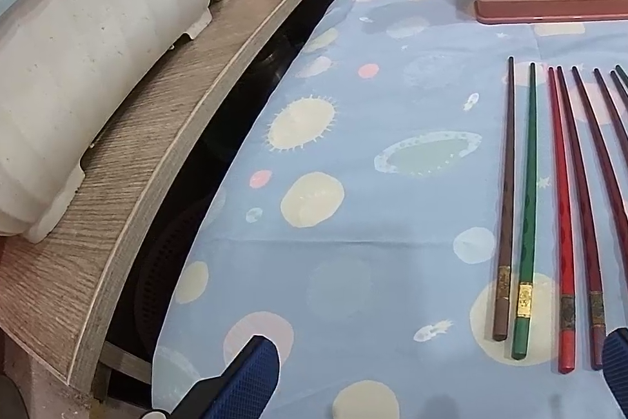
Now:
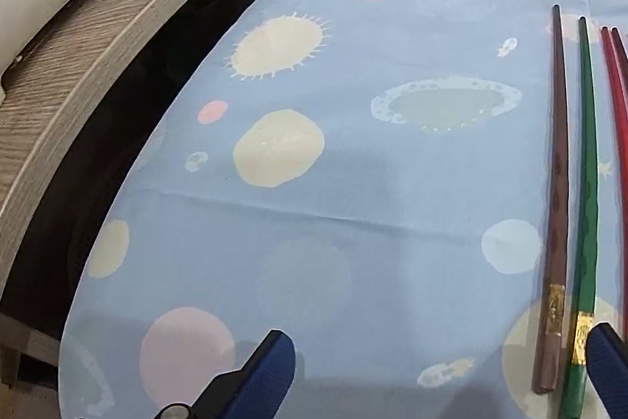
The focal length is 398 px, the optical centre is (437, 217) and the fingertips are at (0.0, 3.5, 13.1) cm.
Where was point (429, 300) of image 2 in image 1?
[420, 286]
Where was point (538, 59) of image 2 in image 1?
[495, 106]
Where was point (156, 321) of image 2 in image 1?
[234, 326]
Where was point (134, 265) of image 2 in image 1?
[214, 291]
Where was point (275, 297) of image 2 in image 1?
[319, 298]
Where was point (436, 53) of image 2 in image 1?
[418, 115]
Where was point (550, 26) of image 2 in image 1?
[505, 77]
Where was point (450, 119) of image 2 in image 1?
[430, 164]
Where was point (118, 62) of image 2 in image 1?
[185, 147]
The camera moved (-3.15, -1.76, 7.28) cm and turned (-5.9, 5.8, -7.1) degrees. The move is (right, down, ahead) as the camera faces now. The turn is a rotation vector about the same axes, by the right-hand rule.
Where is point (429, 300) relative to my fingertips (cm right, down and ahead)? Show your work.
Same point in image 1: (420, 286)
Lens distortion: small
With the camera's turn undone = (420, 286) rotated by (5.9, -5.8, 7.1) degrees = (374, 240)
Shift in y = 240 - 300 = -60 px
Pixels from centre = 240 - 217 = 23 px
Depth = (focal length * move down - pixels from centre * move ahead) / shift = (398 * (-1.76) - 23 * 7.28) / (-60) = (-700.48 - 167.44) / (-60) = -867.92 / (-60) = 14.5 cm
Right of the camera = (x - centre x) * depth / focal length = (429 - 437) * 14.5 / 398 = -0.3 cm
Down from the camera = (y - centre y) * depth / focal length = (300 - 217) * 14.5 / 398 = 3.0 cm
From the fingertips = (right, down, depth) - fingertips = (-0.3, 3.0, 14.5) - (0.0, 3.5, 13.1) = (-0.3, -0.5, 1.4) cm
Between the fingers? maybe
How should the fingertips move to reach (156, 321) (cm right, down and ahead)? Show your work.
Same point in image 1: (234, 326)
Lens distortion: too large to triangulate
Depth ~ 13.6 cm
Right of the camera ~ -12.2 cm
Down from the camera ~ 4.5 cm
From the fingertips = (right, down, depth) - fingertips = (-12.2, 4.5, 13.6) - (0.0, 3.5, 13.1) = (-12.2, 1.0, 0.5) cm
Between the fingers? no
